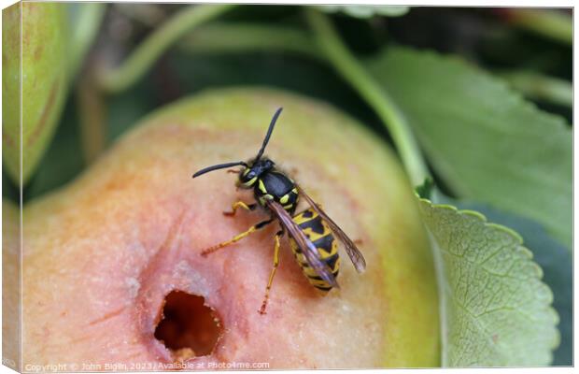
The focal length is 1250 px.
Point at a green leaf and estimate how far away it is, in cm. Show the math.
Pixel: (483, 136)
Endpoints: (384, 53), (571, 208)
Apparent span = sqrt((571 - 384)**2 + (208 - 53)**2) = 243 px
Physical span ~ 2.6 cm
Depth = focal length * physical span / apparent span = 1250 * 2.6 / 243 = 13.4 cm
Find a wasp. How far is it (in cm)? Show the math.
Pixel: (298, 225)
Endpoints: (240, 162), (337, 287)
Apparent span = sqrt((337 - 240)**2 + (287 - 162)**2) = 158 px
Physical span ~ 1.4 cm
Depth = focal length * physical span / apparent span = 1250 * 1.4 / 158 = 11.1 cm
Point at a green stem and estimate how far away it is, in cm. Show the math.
Pixel: (369, 93)
Endpoints: (309, 7), (427, 176)
Apparent span = sqrt((427 - 309)**2 + (176 - 7)**2) = 206 px
Physical span ~ 2.2 cm
Depth = focal length * physical span / apparent span = 1250 * 2.2 / 206 = 13.3 cm
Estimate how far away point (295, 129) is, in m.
0.126
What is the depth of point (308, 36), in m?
0.146
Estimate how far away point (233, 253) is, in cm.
11.2
